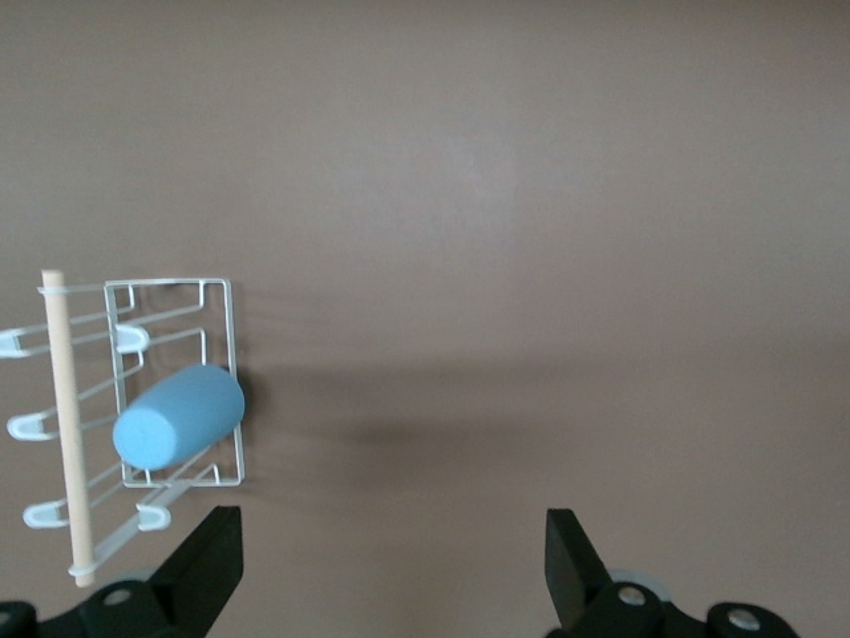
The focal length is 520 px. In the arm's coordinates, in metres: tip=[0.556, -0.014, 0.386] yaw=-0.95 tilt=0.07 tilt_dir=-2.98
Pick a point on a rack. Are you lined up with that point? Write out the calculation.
Rack: at (229, 332)
Going straight down, the gripper lands at: (431, 326)
Error right in the image ≈ -0.220 m
Error up in the image ≈ -0.004 m
Image right, in the arm's axes = (cos(yaw), sin(yaw)) = (cos(-0.95), sin(-0.95)) = (0.582, -0.813)
Image up, in the arm's axes = (-sin(yaw), cos(yaw)) = (0.813, 0.582)
Move = error right × image right + error up × image up = -0.220 × (0.582, -0.813) + (-0.004) × (0.813, 0.582) = (-0.131, 0.177) m
Target = tip + move = (0.556, -0.014) + (-0.131, 0.177) = (0.425, 0.163) m
Length of the move = √((-0.131)² + 0.177²) = 0.220 m
Lined up (within 0.02 m)? 0.220 ≥ 0.02, so no
